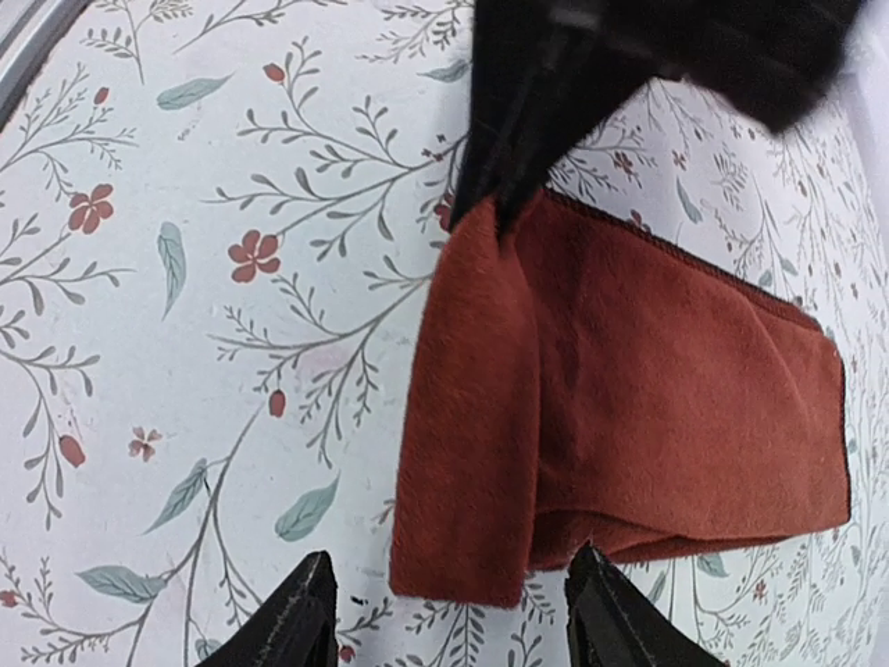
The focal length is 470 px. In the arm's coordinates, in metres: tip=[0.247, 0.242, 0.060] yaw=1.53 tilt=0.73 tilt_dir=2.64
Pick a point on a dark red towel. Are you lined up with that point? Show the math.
Dark red towel: at (613, 395)
Spot straight below the gripper: (413, 544)
Error right in the picture ≈ 0.084 m
Error up in the picture ≈ 0.041 m
Picture right, in the arm's axes = (cos(yaw), sin(yaw)) = (cos(1.53), sin(1.53)) = (0.041, 0.999)
Picture up, in the arm's axes = (-sin(yaw), cos(yaw)) = (-0.999, 0.041)
Move = error right × picture right + error up × picture up = 0.084 × (0.041, 0.999) + 0.041 × (-0.999, 0.041) = (-0.038, 0.086) m
New position = tip + move = (0.247, 0.242) + (-0.038, 0.086) = (0.209, 0.328) m
Distance to move = √((-0.038)² + 0.086²) = 0.094 m
Lined up (within 0.02 m)? 0.094 ≥ 0.02, so no
